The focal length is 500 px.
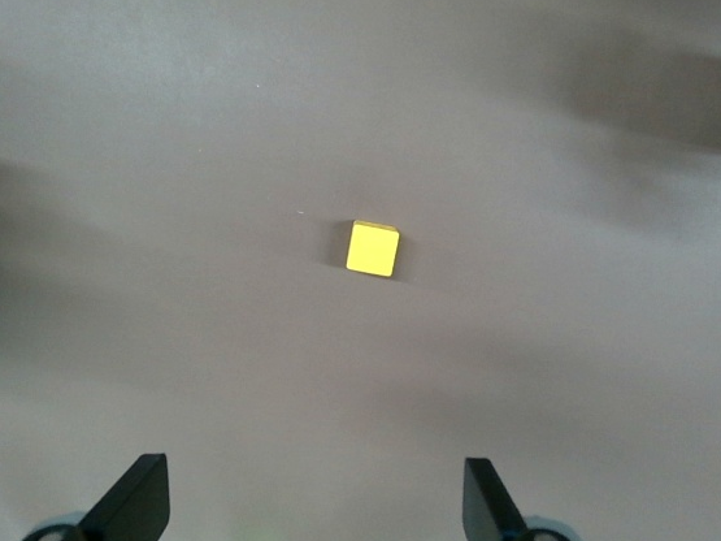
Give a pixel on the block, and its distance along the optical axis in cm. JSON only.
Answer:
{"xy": [372, 247], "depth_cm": 54.0}

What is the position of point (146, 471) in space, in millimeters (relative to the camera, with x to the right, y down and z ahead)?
(-58, 55, 133)

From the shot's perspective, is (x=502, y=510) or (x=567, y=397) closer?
(x=502, y=510)

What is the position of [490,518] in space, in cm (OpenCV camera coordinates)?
(3.1, 5.9, 11.7)

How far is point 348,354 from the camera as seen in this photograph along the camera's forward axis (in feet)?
2.011

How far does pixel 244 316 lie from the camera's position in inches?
23.72

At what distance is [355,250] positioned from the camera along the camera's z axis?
54.0 centimetres

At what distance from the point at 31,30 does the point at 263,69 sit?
25.1cm

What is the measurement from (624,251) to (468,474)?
0.531 m

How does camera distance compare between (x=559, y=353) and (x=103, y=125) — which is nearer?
(x=103, y=125)

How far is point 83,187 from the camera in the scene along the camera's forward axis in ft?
1.876

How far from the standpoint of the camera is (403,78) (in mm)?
553

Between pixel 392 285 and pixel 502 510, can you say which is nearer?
pixel 502 510

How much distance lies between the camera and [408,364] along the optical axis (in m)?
0.616

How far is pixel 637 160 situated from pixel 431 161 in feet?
0.762

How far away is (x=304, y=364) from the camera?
0.615 metres

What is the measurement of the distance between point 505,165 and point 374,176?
148mm

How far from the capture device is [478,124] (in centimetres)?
56.3
